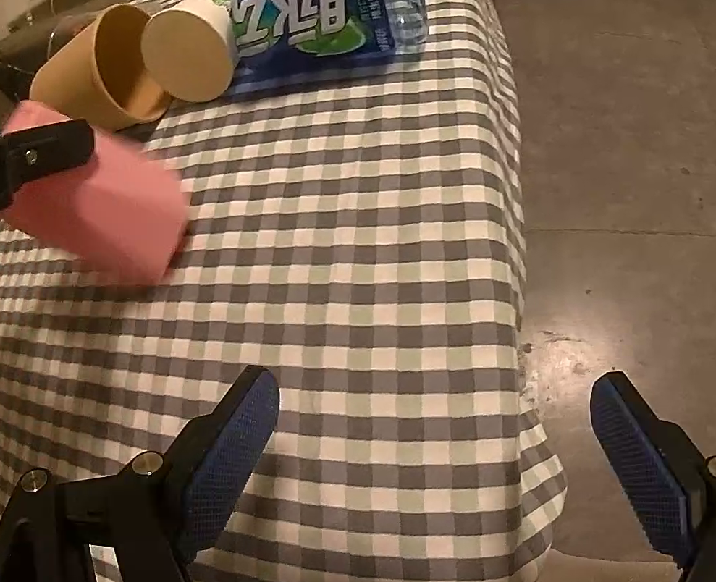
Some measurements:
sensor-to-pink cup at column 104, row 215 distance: 186 millimeters
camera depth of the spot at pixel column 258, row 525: 166 millimeters
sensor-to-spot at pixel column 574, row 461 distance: 585 millimeters
